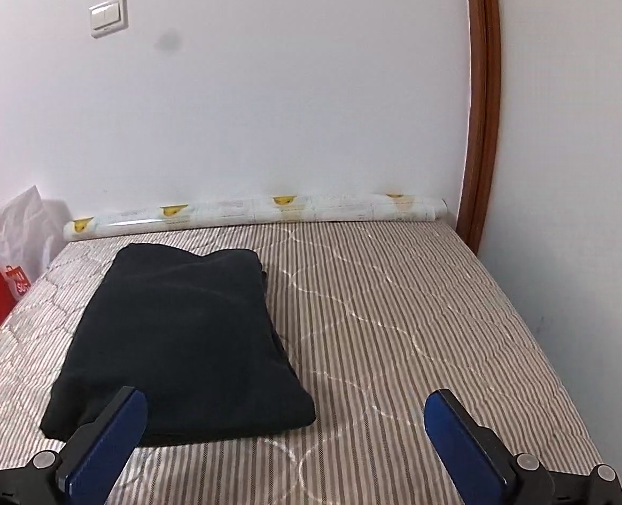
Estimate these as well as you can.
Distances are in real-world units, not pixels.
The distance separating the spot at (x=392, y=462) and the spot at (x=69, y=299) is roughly 0.584 m.
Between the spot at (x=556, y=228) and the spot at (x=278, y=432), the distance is 0.539 m.
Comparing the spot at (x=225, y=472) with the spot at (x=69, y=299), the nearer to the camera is the spot at (x=225, y=472).
